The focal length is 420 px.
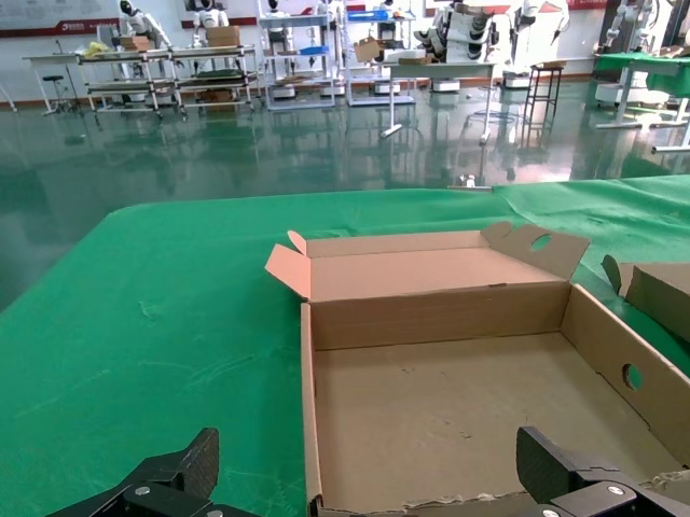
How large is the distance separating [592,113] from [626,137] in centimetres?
90.7

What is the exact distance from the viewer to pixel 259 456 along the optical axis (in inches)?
11.29

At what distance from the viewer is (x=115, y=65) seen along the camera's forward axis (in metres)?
4.750

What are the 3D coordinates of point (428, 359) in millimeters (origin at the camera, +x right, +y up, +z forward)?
(77, -91, 375)

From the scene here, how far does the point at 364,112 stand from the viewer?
15.123ft

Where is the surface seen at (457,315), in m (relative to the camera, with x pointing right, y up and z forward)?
(0.104, -0.053, 0.381)

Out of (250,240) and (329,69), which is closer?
(250,240)

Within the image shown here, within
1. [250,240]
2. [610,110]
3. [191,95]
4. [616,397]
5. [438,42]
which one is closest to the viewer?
[616,397]

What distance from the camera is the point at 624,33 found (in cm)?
404.1

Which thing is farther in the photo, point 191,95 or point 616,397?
point 191,95

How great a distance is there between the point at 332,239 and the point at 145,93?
513.2 cm

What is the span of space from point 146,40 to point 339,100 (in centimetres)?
216.3

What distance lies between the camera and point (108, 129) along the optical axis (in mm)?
4303

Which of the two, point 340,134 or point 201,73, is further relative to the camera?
point 201,73

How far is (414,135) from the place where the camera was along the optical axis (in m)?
3.749

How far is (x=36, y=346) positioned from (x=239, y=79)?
484.4cm

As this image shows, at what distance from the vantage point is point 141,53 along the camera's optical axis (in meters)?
4.382

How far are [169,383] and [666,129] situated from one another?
15.220ft

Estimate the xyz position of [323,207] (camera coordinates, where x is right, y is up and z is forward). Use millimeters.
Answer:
(-30, 82, 712)

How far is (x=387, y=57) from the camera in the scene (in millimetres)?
3162

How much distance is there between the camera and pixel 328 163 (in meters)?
3.137

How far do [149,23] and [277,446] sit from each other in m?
5.208

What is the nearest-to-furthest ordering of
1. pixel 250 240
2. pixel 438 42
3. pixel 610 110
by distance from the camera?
pixel 250 240, pixel 438 42, pixel 610 110
